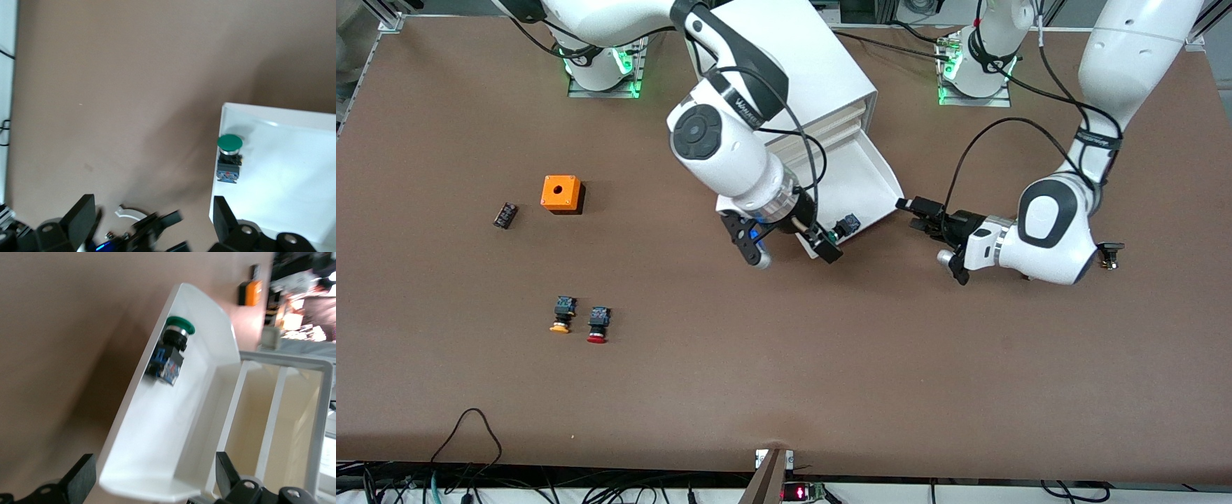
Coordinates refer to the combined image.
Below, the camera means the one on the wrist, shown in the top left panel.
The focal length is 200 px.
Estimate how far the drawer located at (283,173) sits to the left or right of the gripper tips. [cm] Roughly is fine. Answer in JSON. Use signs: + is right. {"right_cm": 20}
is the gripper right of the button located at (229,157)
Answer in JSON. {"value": false}
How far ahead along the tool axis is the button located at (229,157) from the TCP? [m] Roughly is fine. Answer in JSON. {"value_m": 0.15}
